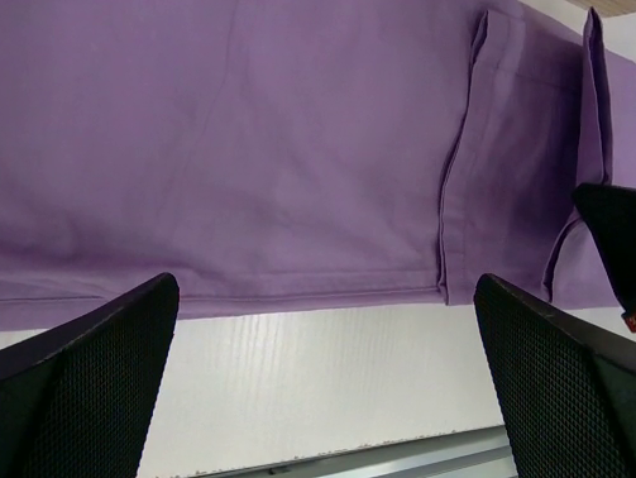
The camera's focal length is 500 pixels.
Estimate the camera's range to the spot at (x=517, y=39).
30.6 cm
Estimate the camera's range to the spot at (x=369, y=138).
28.0 cm
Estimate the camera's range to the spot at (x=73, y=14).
19.1 cm
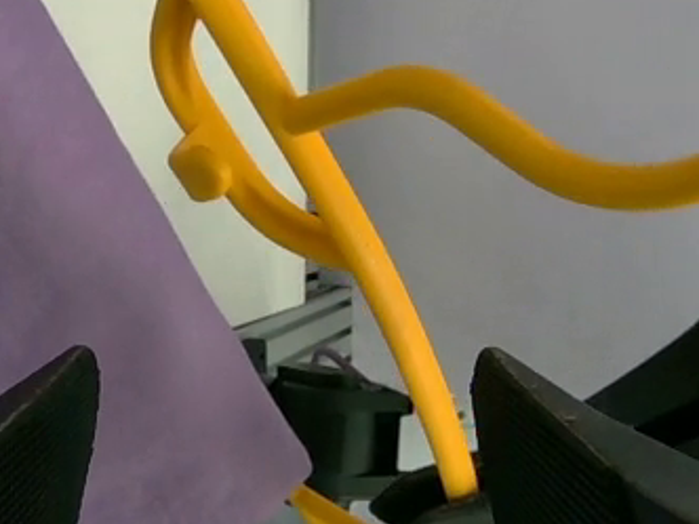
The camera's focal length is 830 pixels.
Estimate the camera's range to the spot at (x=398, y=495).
19.8 cm
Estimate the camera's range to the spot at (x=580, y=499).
10.0 cm
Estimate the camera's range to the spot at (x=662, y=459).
9.8 cm
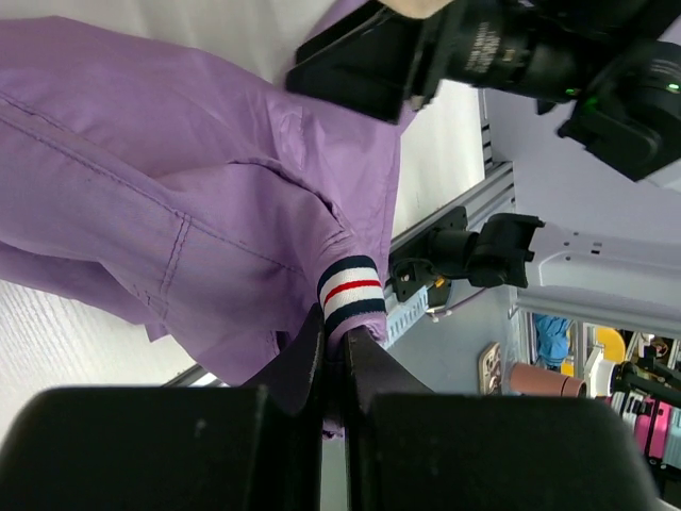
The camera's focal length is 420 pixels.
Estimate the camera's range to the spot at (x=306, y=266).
14.8 cm
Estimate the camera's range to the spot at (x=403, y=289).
55.7 cm
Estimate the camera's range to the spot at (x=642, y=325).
71.0 cm
